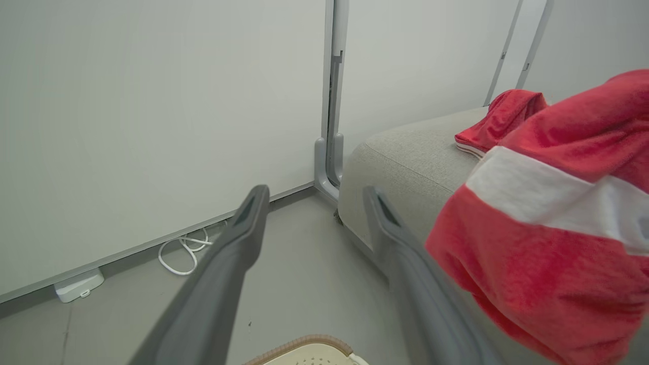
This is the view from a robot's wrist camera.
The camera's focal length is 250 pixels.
Q: The spot at (469, 102) nearer to the lens than the spot at (493, 236)? Format: JSON
A: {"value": false}
Q: Say which is nearer to the lens: the spot at (145, 206) or the spot at (574, 148). Format: JSON
A: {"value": "spot at (574, 148)"}
Q: how far away is the spot at (277, 63) from the camera in this shot
I need it in cm. Format: JSON
A: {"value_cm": 62.2}
